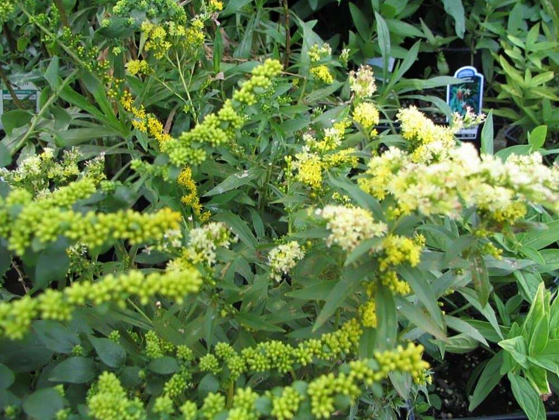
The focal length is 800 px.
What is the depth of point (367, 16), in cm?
123.4
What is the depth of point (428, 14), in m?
1.310
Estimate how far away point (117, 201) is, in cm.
61.6
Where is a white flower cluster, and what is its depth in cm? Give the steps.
Pixel: (350, 225)
Opposite edges: (317, 214), (385, 232)
Span in pixels = sqrt((385 - 317)^2 + (232 - 214)^2) = 70 px
Physical span ≈ 5.4 cm
Distance from the camera = focal length * physical span / span in pixels = 800 * 5.4 / 70 = 61.7 cm
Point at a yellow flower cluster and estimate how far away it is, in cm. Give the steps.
Pixel: (321, 157)
Opposite edges: (295, 178), (350, 123)
Span in pixels = sqrt((350 - 295)^2 + (178 - 123)^2) = 78 px
Physical span ≈ 7.1 cm
Distance from the camera = focal length * physical span / span in pixels = 800 * 7.1 / 78 = 72.8 cm
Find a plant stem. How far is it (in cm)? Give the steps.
Pixel: (42, 112)
Opposite edges: (11, 154), (76, 69)
Span in pixels = sqrt((76 - 11)^2 + (154 - 69)^2) = 107 px
Physical span ≈ 10.3 cm
Distance from the camera = focal length * physical span / span in pixels = 800 * 10.3 / 107 = 77.0 cm
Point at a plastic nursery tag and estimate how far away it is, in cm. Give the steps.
Pixel: (466, 97)
Opposite edges: (465, 139), (467, 65)
Span in pixels = sqrt((467 - 465)^2 + (139 - 65)^2) = 74 px
Physical span ≈ 10.9 cm
Distance from the camera = focal length * physical span / span in pixels = 800 * 10.9 / 74 = 117.8 cm
